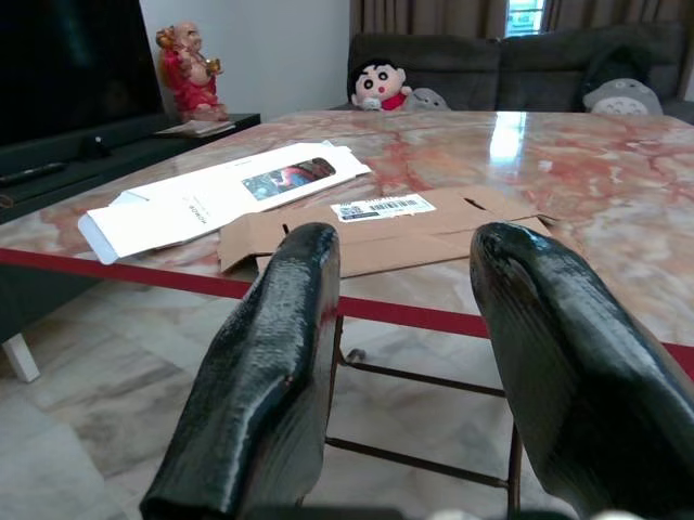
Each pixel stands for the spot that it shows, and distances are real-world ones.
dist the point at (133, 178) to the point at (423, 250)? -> 47.7 centimeters
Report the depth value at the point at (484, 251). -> 8.8 centimeters
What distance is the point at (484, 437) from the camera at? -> 104.9 centimeters
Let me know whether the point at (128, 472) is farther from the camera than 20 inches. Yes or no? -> yes
